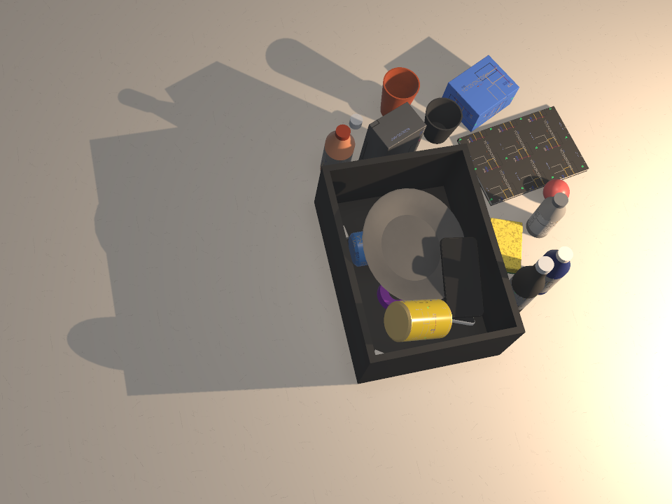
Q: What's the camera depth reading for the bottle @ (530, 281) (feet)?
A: 5
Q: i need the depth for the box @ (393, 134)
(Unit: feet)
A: 6
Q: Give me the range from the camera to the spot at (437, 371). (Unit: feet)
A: 6
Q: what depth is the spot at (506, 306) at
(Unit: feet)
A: 5
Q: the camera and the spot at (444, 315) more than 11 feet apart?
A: nope
